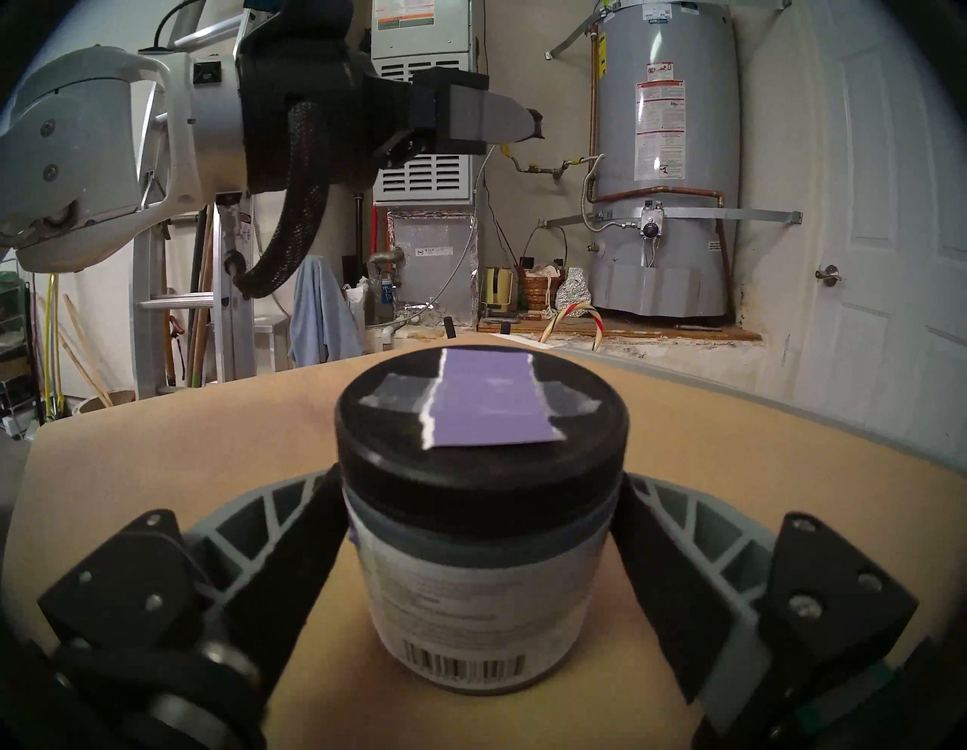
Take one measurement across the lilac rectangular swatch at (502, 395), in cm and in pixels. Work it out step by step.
True span: about 2.9 cm
Opposite edges: (427, 399), (543, 393)
Apparent span = sqrt((543 - 427)^2 + (399 - 393)^2) = 116 px
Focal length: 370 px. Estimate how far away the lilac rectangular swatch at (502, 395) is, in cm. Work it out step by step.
Distance = focal length * true span / apparent span = 370 * 2.9 / 116 = 9.2 cm
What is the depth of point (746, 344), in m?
1.307
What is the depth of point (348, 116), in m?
0.161
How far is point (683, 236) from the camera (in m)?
1.315
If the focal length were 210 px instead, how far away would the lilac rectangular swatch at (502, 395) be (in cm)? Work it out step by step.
Distance = focal length * true span / apparent span = 210 * 2.9 / 116 = 5.2 cm
